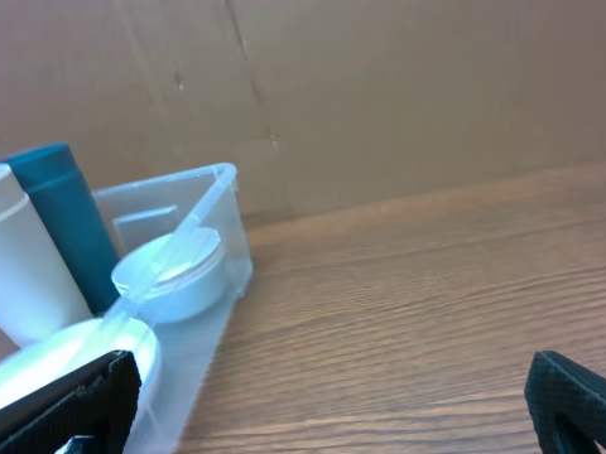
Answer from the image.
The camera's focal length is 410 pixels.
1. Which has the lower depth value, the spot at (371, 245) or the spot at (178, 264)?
the spot at (178, 264)
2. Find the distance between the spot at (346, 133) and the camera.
around 58.0cm
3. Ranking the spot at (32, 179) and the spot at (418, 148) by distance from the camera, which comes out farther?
the spot at (418, 148)
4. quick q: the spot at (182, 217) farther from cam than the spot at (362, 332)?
yes
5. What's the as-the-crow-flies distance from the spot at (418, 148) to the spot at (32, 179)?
around 47.5cm
